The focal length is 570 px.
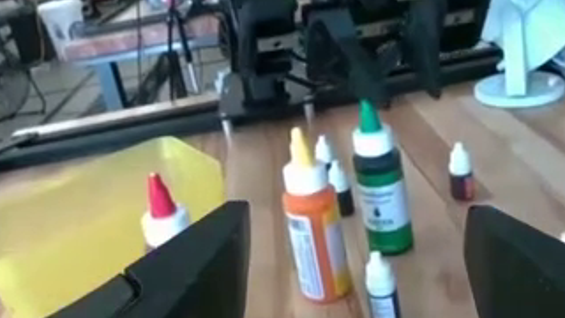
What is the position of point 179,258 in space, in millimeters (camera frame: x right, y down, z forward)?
(-14, 14, 80)

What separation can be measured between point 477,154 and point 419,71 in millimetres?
195

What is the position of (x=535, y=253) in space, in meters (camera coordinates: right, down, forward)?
(0.037, 0.014, 0.082)

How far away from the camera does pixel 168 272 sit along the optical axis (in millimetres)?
75

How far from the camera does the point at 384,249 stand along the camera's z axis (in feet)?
1.388

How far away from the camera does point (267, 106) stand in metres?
0.753

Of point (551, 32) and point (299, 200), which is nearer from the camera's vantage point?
point (299, 200)

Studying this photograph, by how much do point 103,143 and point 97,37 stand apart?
1.291 m

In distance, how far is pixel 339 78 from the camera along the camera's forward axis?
407 millimetres

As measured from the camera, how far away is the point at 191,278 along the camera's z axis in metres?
0.074

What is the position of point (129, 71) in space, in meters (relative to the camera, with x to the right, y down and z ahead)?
(-0.612, -0.354, 2.330)

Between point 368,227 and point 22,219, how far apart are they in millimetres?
300

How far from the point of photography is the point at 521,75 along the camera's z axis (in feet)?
2.071

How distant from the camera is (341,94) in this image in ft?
2.487

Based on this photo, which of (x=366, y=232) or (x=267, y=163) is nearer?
(x=366, y=232)

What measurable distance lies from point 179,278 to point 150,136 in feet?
2.370

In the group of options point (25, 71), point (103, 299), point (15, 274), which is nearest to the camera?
point (103, 299)

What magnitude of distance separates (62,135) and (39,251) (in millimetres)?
430

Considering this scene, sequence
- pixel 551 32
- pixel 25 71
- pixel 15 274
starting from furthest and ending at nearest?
pixel 25 71 → pixel 551 32 → pixel 15 274

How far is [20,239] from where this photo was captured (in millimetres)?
502

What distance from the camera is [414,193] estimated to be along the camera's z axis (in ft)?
1.665

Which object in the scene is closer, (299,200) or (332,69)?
(299,200)

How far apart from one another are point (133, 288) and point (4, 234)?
47.5cm
